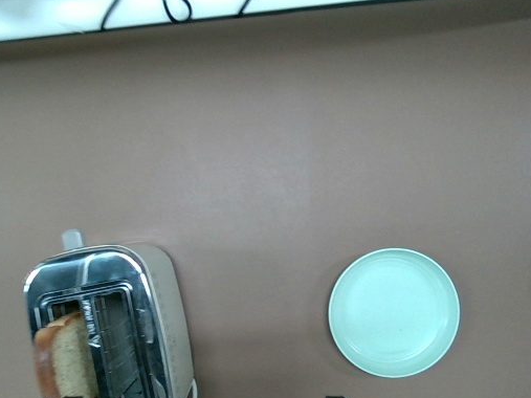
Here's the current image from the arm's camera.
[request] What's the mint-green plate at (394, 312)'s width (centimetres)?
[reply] 19.8 cm
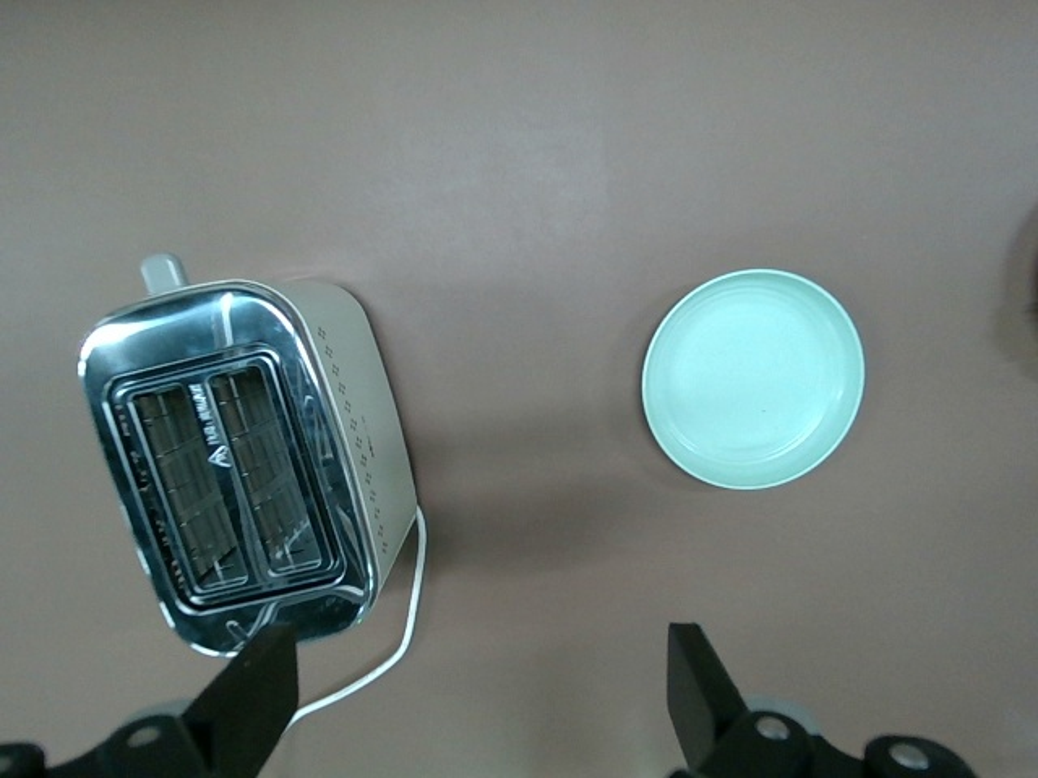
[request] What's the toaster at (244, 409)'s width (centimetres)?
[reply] 21.1 cm
